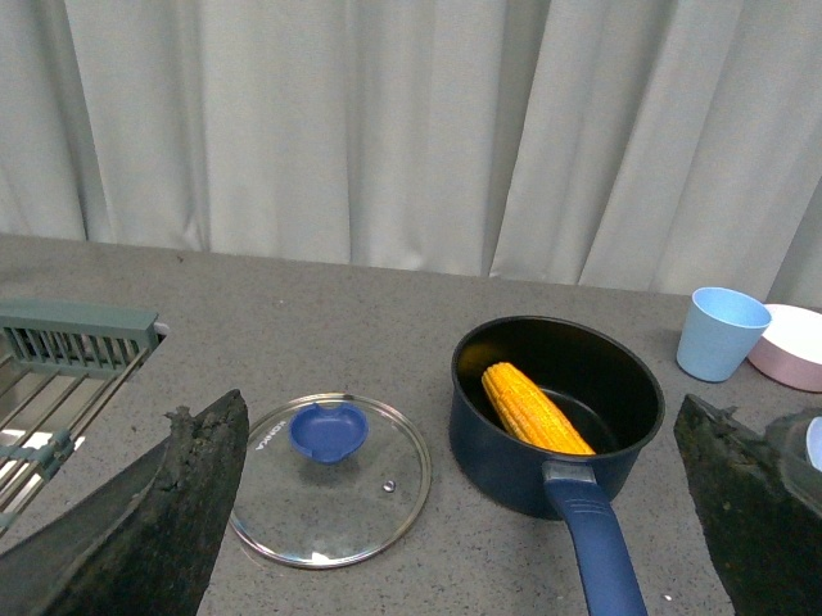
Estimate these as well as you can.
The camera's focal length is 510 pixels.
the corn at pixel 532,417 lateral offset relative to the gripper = 87 mm right
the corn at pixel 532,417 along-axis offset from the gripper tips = 234 mm
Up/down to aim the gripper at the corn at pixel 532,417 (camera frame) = down
